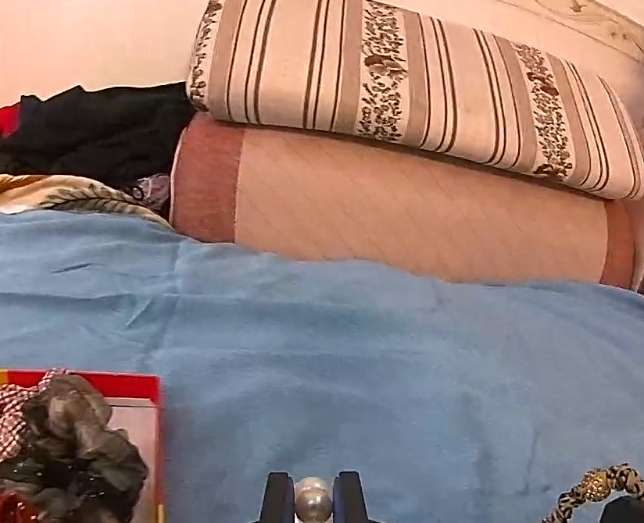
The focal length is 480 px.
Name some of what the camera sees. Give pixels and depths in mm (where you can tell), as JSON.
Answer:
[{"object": "blue blanket", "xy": [397, 371], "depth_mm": 433}, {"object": "red tray", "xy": [155, 465]}]

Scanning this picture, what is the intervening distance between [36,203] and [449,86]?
0.633m

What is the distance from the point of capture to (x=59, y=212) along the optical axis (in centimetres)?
62.4

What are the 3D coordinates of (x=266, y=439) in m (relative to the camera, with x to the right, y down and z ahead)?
(-0.040, 0.127, 0.329)

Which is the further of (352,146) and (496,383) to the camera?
(352,146)

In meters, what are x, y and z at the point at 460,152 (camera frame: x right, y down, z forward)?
(0.196, -0.162, 0.664)

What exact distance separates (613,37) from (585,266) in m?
0.591

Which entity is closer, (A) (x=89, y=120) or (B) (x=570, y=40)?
(A) (x=89, y=120)

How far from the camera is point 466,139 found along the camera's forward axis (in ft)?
2.129

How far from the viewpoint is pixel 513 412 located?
406mm

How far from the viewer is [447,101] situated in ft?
2.156

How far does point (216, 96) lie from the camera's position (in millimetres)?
625

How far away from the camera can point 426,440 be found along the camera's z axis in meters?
0.356

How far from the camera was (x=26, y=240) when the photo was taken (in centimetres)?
54.6

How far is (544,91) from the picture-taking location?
71.6 centimetres

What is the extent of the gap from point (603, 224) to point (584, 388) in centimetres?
41.0

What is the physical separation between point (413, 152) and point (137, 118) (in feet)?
1.495

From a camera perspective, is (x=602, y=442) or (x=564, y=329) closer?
(x=602, y=442)
